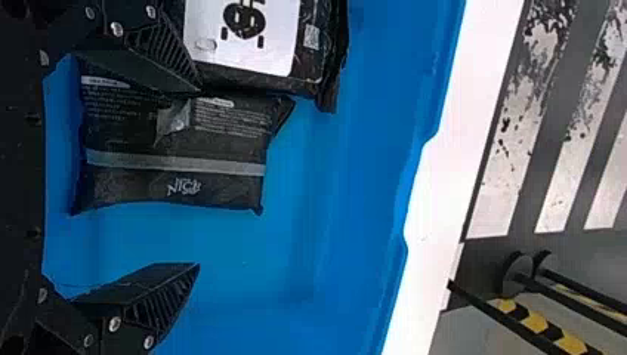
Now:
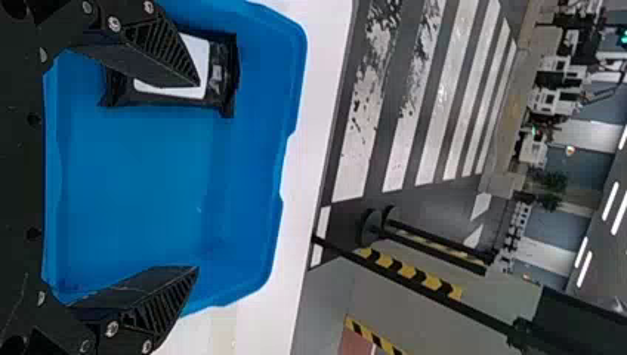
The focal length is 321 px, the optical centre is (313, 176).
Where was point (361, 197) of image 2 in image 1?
[505, 236]
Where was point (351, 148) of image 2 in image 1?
[495, 175]
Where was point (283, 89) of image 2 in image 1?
[418, 64]
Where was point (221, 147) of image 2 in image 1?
[318, 157]
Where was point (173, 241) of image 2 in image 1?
[243, 285]
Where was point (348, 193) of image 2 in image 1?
[488, 229]
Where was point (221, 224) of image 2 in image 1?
[312, 267]
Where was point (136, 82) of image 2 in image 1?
[184, 45]
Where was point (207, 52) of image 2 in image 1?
[298, 4]
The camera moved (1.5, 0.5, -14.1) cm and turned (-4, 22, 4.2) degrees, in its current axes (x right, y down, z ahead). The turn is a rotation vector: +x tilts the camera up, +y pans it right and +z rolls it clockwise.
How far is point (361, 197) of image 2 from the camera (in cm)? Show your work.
Match in image 1: (505, 236)
Lens distortion: small
Corrected for the turn = (505, 236) rotated by (4, -22, -4.2) degrees = (365, 198)
Shift in x = 365 − 361 = 4 px, too small to triangulate
Estimated depth ≈ 239.8 cm
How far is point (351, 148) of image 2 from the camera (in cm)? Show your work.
Match in image 1: (495, 175)
Lens distortion: small
Corrected for the turn = (495, 175) rotated by (4, -22, -4.2) degrees = (355, 146)
Shift in x = 355 − 351 = 4 px, too small to triangulate
Estimated depth ≈ 209.9 cm
